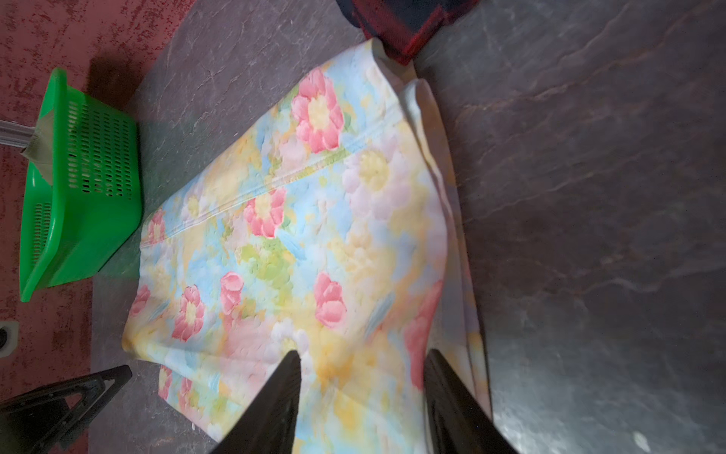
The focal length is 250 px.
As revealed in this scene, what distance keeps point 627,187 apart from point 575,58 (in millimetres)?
57

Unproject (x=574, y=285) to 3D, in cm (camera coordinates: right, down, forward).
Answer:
(9.2, 2.6, 10.9)

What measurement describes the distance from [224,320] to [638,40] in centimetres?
30.5

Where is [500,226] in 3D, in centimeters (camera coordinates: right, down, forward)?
(7.0, 0.3, 12.5)

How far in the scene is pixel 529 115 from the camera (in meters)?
0.121

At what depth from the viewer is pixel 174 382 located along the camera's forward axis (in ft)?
0.931

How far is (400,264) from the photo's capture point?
0.455 feet

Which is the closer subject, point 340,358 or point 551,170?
point 551,170

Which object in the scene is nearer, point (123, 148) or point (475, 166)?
point (475, 166)

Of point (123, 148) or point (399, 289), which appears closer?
point (399, 289)

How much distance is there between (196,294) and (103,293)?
1.436 feet

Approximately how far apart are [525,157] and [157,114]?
498mm

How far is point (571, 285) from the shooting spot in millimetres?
109

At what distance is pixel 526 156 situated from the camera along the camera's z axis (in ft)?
0.397

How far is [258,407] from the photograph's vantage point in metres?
0.070

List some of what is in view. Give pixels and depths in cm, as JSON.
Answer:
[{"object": "green perforated basket", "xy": [79, 197], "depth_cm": 33.3}]

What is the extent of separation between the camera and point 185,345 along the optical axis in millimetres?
242

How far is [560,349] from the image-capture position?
0.110 m
